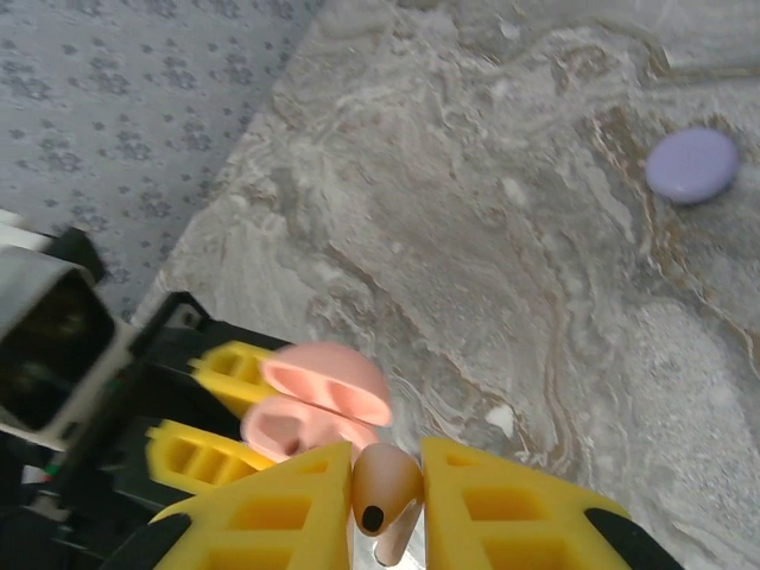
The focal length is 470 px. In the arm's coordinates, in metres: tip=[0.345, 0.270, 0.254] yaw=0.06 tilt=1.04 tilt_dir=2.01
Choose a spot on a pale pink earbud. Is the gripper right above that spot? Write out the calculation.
Pale pink earbud: at (386, 479)
Going straight down, the gripper lands at: (386, 461)
Error right in the image ≈ 0.005 m
Error up in the image ≈ -0.004 m
Image right, in the arm's axes = (cos(yaw), sin(yaw)) = (cos(0.06), sin(0.06)) = (0.998, 0.060)
Image up, in the arm's axes = (-sin(yaw), cos(yaw)) = (-0.060, 0.998)
Move = error right · image right + error up · image up = 0.005 · (0.998, 0.060) + (-0.004) · (-0.060, 0.998) = (0.005, -0.004) m
New position = tip + move = (0.345, 0.270) + (0.005, -0.004) = (0.350, 0.266) m
Length of the move = √(0.005² + (-0.004)²) = 0.006 m
Lined up (within 0.02 m)? 0.006 < 0.02, so yes
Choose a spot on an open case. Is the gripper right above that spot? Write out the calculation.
Open case: at (311, 405)
Going straight down, the gripper lands at: (386, 461)
Error right in the image ≈ -0.053 m
Error up in the image ≈ 0.025 m
Image right, in the arm's axes = (cos(yaw), sin(yaw)) = (cos(0.06), sin(0.06)) = (0.998, 0.060)
Image up, in the arm's axes = (-sin(yaw), cos(yaw)) = (-0.060, 0.998)
Move = error right · image right + error up · image up = -0.053 · (0.998, 0.060) + 0.025 · (-0.060, 0.998) = (-0.054, 0.022) m
New position = tip + move = (0.345, 0.270) + (-0.054, 0.022) = (0.291, 0.292) m
Length of the move = √((-0.054)² + 0.022²) = 0.058 m
Lined up (within 0.02 m)? 0.058 ≥ 0.02, so no
